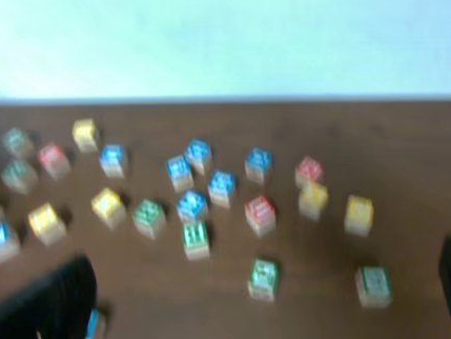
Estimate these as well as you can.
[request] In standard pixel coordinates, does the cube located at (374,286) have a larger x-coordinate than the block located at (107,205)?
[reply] yes
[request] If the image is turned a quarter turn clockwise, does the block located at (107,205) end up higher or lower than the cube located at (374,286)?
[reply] higher
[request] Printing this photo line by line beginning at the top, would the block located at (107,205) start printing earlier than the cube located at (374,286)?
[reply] yes
